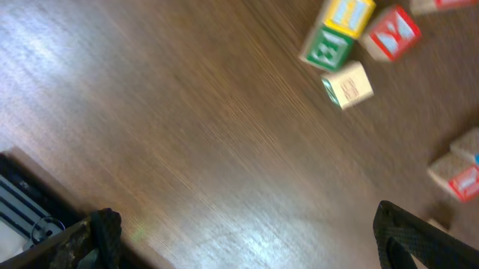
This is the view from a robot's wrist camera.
Is the left half of the image free of the yellow block at <349, 12>?
yes
To centre the green block at <328, 51>, which direction would be counterproductive to pan, left or right?
left
To put the green block at <328, 51> dead centre, is aiming the camera a bit more to the left the correct fix?
no
Coming at the pale wooden block at <346, 83> from the side opposite the gripper: is that from the right or left in the image?
right
